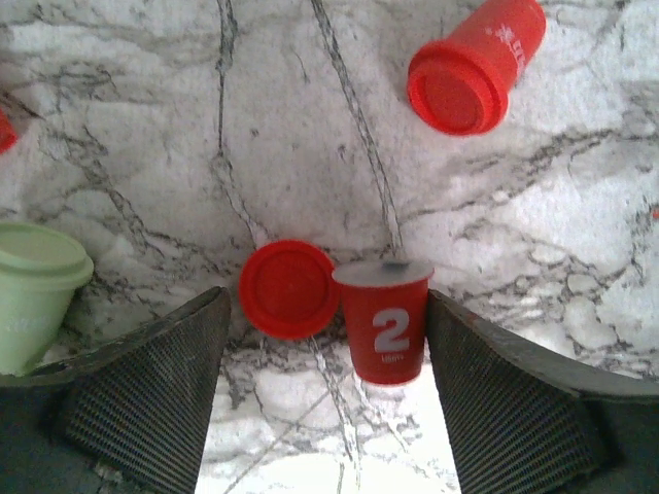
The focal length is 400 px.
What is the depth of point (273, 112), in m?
0.151
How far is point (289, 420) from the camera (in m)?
0.157
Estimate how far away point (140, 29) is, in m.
0.147
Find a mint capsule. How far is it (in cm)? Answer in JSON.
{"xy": [31, 293], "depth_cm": 12.2}
